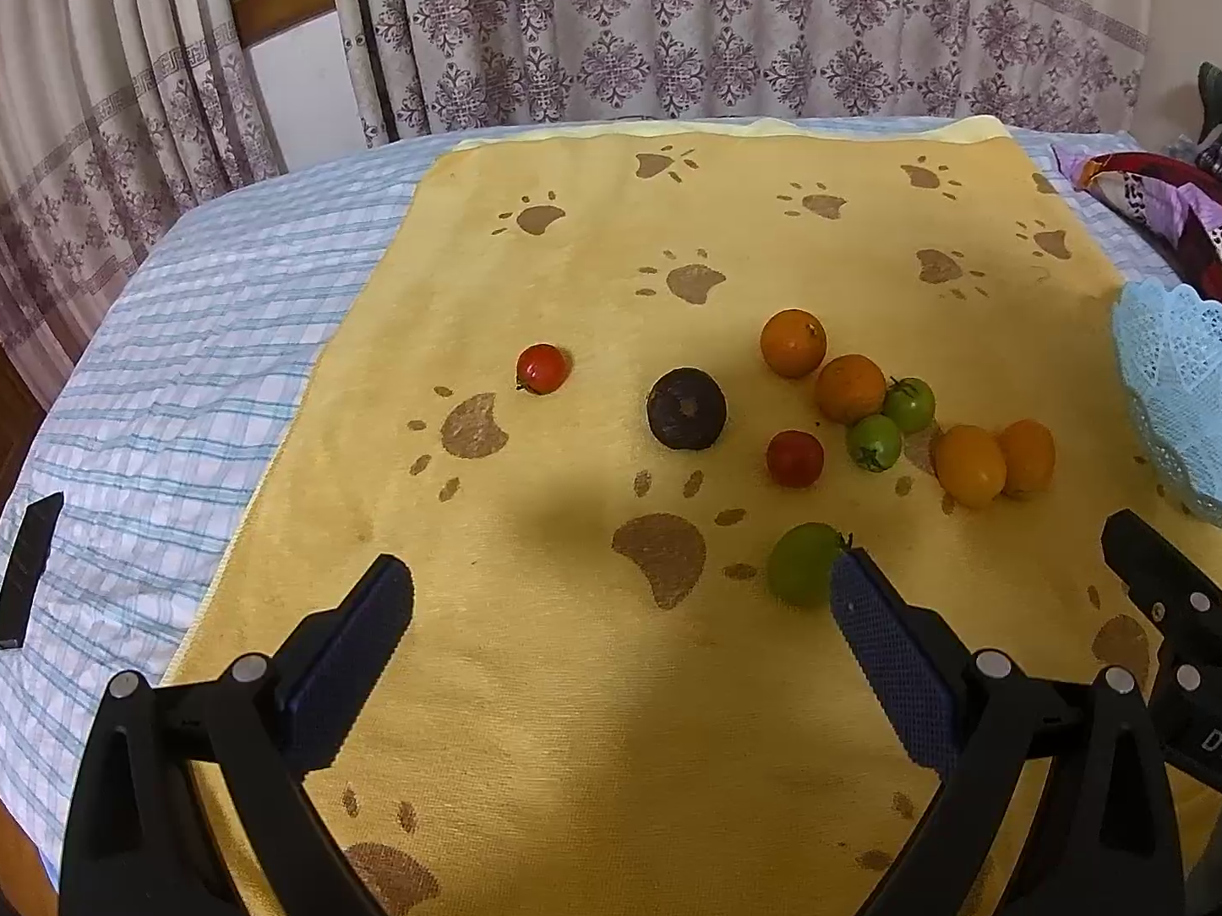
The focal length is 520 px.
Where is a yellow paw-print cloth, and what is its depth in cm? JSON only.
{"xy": [586, 752], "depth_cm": 16.5}
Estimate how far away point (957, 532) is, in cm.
20.6
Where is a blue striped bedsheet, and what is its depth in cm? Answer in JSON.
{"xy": [205, 367], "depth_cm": 33.5}
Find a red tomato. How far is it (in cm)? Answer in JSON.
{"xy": [543, 367], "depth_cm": 27.4}
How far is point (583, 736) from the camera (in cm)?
17.0
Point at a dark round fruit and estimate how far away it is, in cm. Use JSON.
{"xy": [684, 409], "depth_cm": 24.6}
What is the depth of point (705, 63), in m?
0.67
